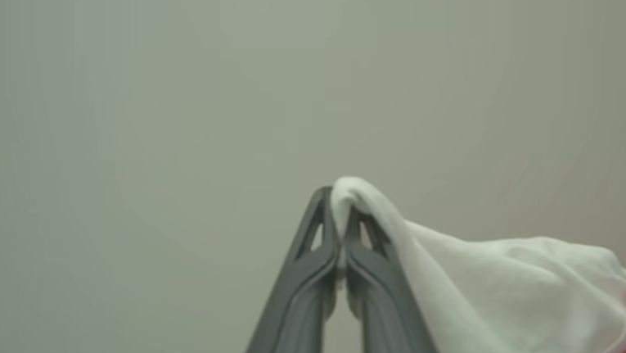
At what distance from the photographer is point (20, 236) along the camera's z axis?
334 millimetres

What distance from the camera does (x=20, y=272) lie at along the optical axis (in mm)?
335

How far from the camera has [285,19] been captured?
0.316 metres

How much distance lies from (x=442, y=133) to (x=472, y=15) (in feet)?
0.320

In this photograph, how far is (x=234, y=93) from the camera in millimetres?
320

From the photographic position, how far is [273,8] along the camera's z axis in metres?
0.316

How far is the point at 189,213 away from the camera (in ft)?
1.085

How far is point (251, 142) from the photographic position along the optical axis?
32.3 cm

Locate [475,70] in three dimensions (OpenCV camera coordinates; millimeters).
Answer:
(131, -86, 317)

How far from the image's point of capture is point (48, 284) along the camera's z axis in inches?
13.25

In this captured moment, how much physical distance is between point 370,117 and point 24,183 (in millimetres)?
292

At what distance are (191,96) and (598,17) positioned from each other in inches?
13.31

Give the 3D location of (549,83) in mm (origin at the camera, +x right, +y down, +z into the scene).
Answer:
(192, -76, 315)

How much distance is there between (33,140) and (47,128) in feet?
0.051

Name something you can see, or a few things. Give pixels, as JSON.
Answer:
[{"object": "white sleeve", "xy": [520, 284]}]
